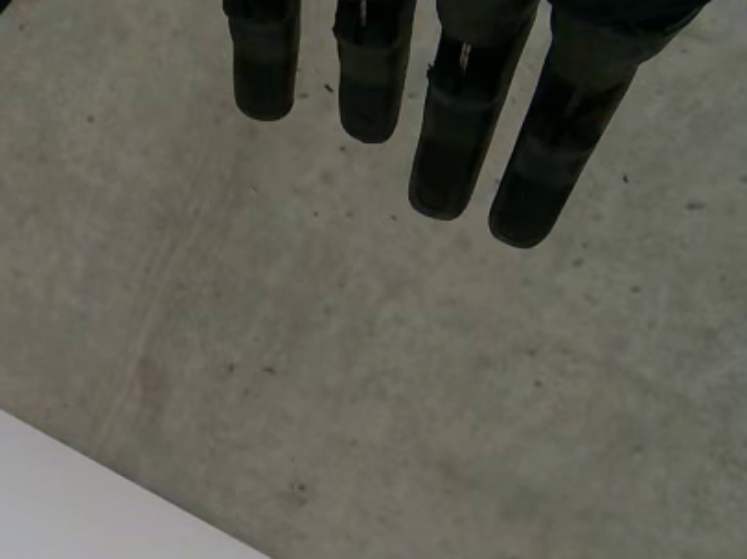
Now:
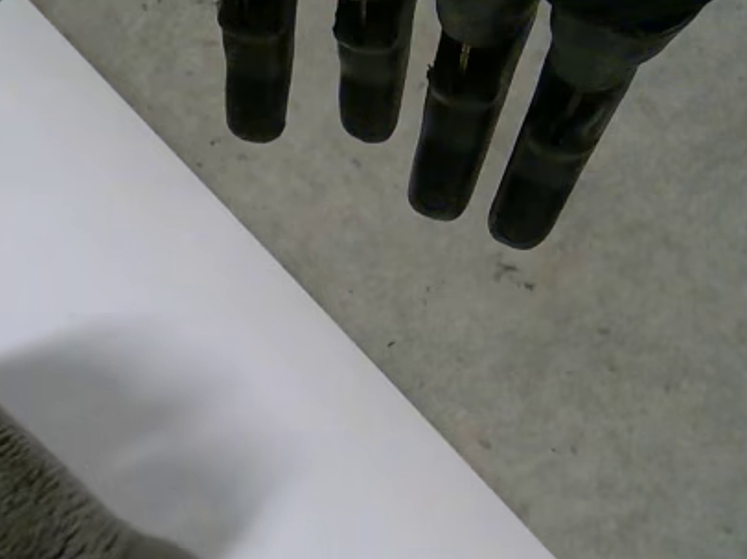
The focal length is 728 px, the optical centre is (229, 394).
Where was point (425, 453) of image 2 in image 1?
out of view
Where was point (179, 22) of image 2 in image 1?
[229, 463]
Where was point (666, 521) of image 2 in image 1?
out of view
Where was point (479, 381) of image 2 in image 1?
out of view
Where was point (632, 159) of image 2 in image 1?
[561, 472]
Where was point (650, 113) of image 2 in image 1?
[560, 442]
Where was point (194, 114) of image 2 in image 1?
[257, 518]
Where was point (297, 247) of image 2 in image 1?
out of view
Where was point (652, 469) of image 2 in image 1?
out of view
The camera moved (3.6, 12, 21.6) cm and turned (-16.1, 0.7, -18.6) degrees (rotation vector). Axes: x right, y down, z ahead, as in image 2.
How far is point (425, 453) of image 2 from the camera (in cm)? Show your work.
Match in image 1: out of view, so can't triangulate
Estimated depth ≈ 46.0 cm
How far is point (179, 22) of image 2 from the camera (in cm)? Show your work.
Match in image 1: (229, 463)
Lens distortion: small
Without the rotation = (229, 463) rotated by (16.1, -0.7, 18.6) degrees = (231, 255)
Disparity in y = 255 − 22 = 233 px
Pixels from centre = 255 − 394 = -139 px
Depth = (focal length × move down − pixels from centre × move ahead) / disparity = (728 × 12 − (-139) × 21.6) / 233 = (8736 − (-3002.4)) / 233 = 11738.4 / 233 = 50.4 cm
